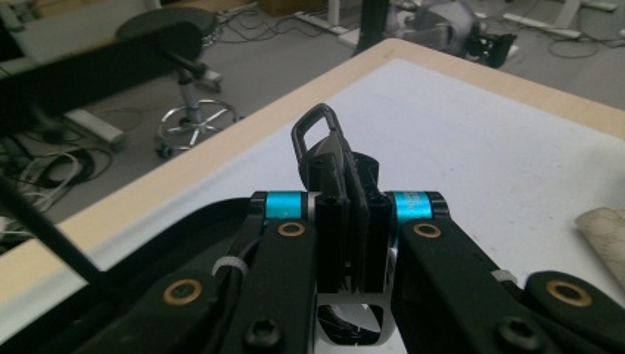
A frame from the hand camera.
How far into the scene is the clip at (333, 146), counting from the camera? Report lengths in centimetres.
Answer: Looks like 11.1 cm.
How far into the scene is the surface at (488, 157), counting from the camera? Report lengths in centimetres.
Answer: Looks like 38.1 cm.
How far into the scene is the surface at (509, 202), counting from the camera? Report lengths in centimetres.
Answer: Looks like 33.3 cm.
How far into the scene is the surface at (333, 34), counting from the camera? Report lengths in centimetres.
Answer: Looks like 216.5 cm.
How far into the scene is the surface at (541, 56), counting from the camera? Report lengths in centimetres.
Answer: Looks like 181.3 cm.
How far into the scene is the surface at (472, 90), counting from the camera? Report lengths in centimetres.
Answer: Looks like 48.3 cm.
